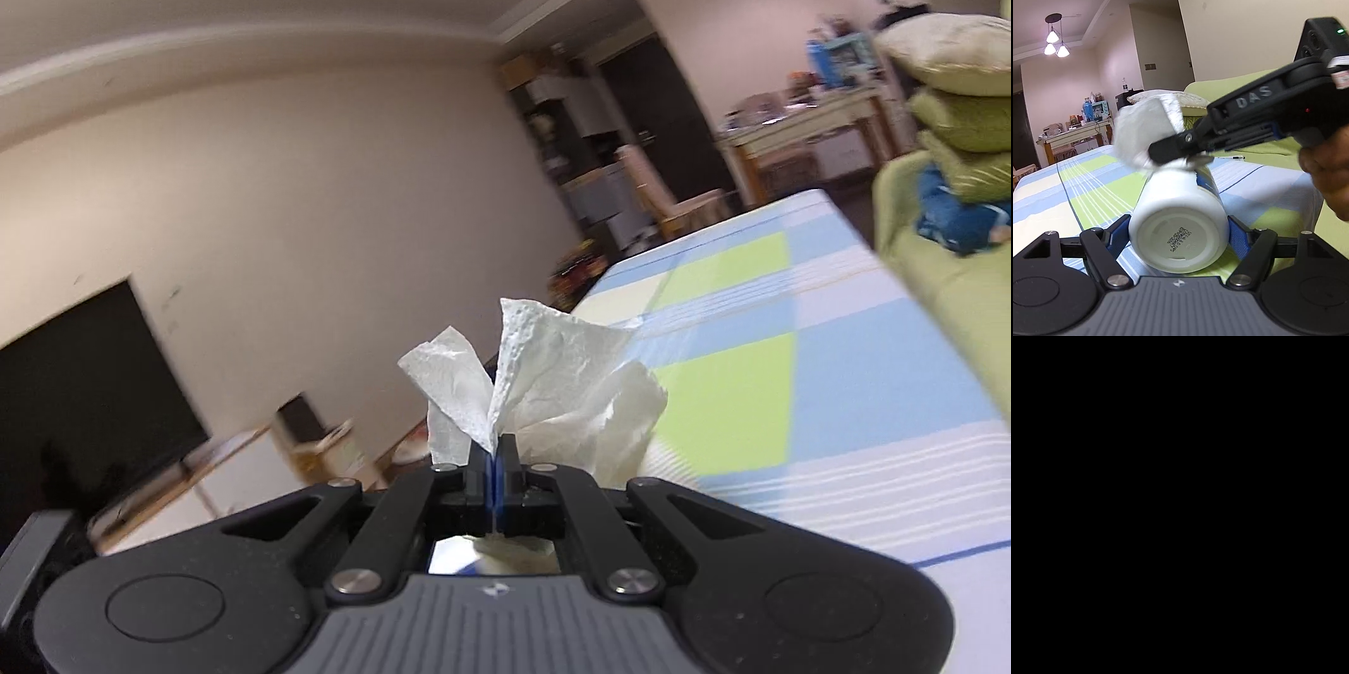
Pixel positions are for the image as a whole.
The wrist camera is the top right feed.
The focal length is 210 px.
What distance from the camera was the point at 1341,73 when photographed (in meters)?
0.081

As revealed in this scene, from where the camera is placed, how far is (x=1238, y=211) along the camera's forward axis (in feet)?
0.760

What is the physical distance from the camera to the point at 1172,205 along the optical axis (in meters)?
0.125

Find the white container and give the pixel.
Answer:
(1179, 217)

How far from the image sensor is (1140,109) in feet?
0.535

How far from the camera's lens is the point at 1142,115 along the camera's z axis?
162mm

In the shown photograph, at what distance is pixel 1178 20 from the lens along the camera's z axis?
2.692m

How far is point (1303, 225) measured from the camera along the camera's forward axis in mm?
188

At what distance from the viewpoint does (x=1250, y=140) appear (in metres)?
0.132
